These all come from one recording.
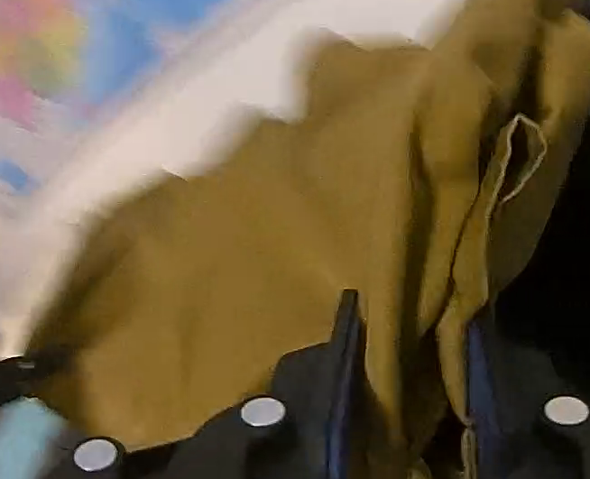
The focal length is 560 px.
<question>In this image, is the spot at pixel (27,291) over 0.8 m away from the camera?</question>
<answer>Yes.</answer>
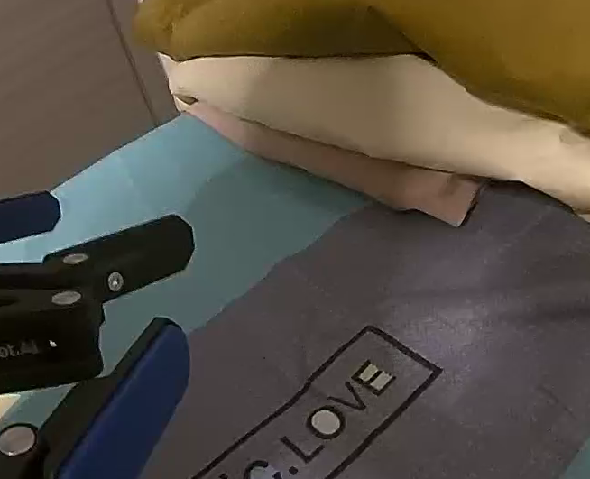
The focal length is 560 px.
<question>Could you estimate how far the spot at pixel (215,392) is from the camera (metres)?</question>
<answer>About 0.202 m.</answer>
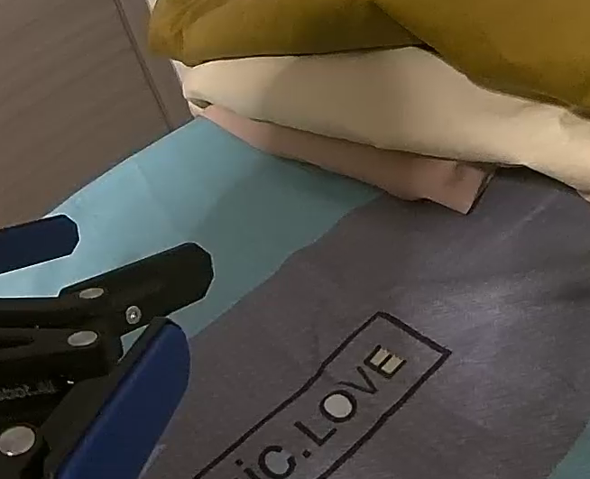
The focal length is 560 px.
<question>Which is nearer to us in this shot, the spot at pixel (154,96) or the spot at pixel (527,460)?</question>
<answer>The spot at pixel (527,460).</answer>
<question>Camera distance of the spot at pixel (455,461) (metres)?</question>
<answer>About 0.156 m.</answer>
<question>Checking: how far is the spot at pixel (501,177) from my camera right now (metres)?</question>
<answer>About 0.248 m.</answer>
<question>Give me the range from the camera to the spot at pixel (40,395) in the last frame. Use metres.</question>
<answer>About 0.106 m.</answer>
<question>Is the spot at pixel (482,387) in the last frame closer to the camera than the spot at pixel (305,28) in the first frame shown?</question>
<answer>Yes.</answer>
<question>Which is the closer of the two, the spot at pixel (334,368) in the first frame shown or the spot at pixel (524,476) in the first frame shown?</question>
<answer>The spot at pixel (524,476) in the first frame shown.</answer>
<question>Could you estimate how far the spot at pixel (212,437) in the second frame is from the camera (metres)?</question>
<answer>About 0.187 m.</answer>
